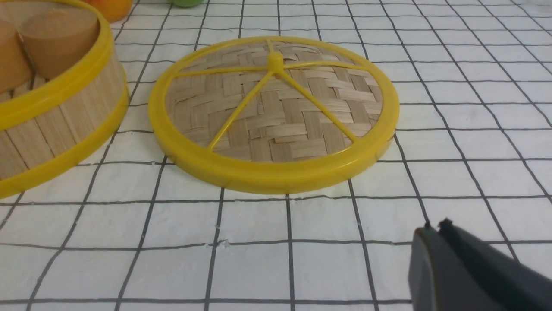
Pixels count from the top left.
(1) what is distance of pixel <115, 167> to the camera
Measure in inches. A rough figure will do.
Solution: roughly 12 inches
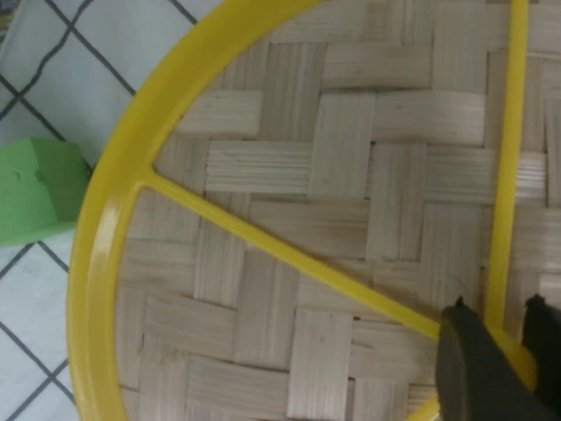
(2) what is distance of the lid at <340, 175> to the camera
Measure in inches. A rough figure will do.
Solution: roughly 5 inches
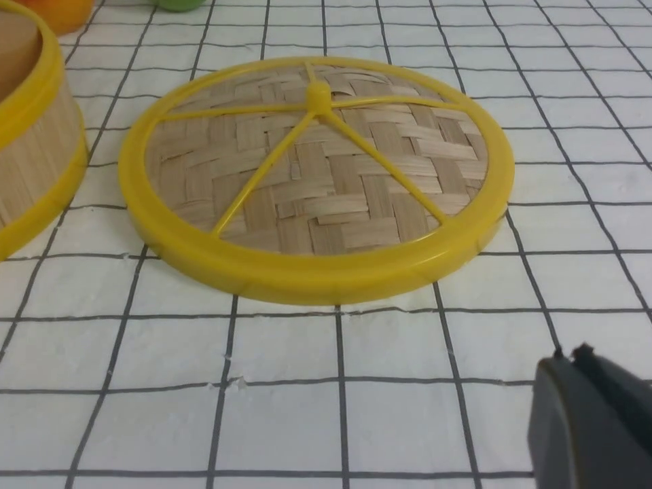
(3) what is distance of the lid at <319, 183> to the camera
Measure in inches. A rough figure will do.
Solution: roughly 12 inches
